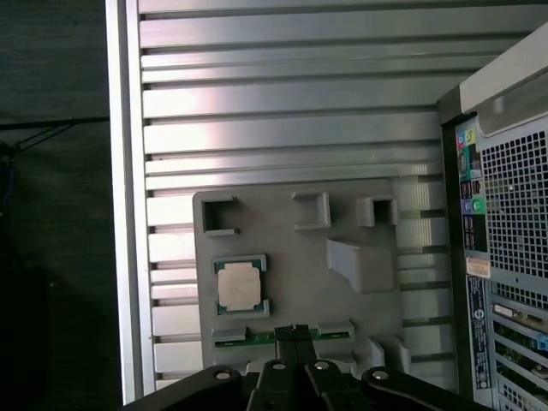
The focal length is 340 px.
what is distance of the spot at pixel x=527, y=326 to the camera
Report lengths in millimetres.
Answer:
293mm
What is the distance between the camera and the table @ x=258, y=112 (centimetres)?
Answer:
37.8cm
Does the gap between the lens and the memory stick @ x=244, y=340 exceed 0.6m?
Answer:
no
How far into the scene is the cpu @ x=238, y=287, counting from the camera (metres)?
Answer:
0.349m
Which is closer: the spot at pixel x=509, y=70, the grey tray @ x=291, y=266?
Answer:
the spot at pixel x=509, y=70
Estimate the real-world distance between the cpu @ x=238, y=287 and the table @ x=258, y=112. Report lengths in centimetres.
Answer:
19.1cm
